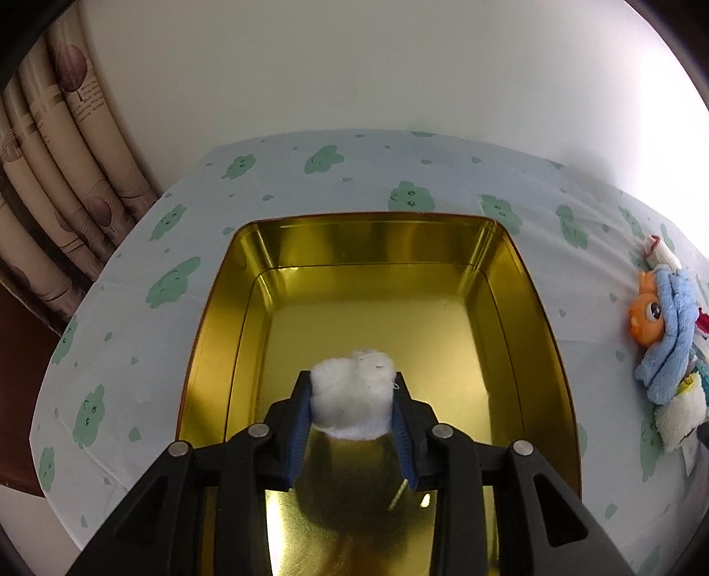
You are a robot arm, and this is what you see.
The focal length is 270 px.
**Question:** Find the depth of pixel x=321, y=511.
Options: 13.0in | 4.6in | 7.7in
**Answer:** 4.6in

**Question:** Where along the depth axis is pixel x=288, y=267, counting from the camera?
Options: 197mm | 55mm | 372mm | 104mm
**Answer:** 197mm

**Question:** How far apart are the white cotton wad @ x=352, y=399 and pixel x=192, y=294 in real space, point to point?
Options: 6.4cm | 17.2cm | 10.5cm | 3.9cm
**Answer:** 17.2cm

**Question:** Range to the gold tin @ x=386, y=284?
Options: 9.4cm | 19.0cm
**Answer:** 19.0cm

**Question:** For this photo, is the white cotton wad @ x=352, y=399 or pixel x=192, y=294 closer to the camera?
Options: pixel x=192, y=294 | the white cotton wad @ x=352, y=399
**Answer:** the white cotton wad @ x=352, y=399

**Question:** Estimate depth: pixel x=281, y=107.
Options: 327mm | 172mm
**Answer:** 327mm

